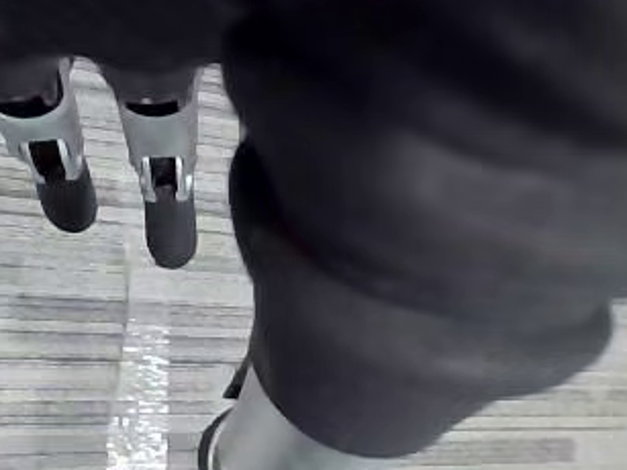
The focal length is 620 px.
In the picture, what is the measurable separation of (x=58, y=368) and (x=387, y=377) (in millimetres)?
542

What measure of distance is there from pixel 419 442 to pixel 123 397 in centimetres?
53.0

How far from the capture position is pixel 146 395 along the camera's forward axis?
1.883 ft

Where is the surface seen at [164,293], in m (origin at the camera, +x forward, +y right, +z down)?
(0.601, -0.149, 0.058)

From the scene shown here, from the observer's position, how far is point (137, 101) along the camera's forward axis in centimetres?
12.8

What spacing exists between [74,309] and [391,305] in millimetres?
552

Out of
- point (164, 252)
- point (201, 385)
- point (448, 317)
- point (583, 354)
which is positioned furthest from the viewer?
point (201, 385)

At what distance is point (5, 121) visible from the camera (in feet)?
0.416

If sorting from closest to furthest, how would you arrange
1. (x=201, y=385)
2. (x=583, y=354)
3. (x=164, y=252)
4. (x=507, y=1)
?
1. (x=507, y=1)
2. (x=583, y=354)
3. (x=164, y=252)
4. (x=201, y=385)

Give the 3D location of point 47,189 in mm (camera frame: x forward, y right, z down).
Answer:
(164, -72, -13)

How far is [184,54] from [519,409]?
803 millimetres

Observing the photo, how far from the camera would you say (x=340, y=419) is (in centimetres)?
7.9

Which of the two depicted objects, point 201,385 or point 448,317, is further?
point 201,385

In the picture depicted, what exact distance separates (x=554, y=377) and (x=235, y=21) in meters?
0.065

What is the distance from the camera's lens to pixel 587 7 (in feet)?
0.145

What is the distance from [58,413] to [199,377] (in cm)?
14.2

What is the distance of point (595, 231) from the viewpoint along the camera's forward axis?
2.25 inches

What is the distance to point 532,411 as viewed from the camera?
799 mm

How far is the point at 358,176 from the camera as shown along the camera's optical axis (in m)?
0.054

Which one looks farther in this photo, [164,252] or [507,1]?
[164,252]

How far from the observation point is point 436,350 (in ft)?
0.224

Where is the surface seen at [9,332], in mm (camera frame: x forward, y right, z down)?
(529, -279, 87)

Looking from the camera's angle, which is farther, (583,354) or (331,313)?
(583,354)
